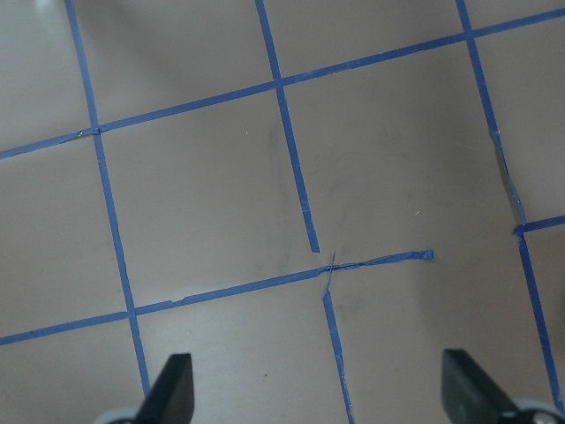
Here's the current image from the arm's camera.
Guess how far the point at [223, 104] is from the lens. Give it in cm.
about 51.5cm
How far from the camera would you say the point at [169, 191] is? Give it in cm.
about 51.8cm
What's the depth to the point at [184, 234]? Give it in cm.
about 51.4cm
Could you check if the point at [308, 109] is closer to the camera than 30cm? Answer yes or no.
no
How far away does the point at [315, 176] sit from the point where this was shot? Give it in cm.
about 50.2cm
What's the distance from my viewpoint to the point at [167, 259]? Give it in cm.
about 51.5cm
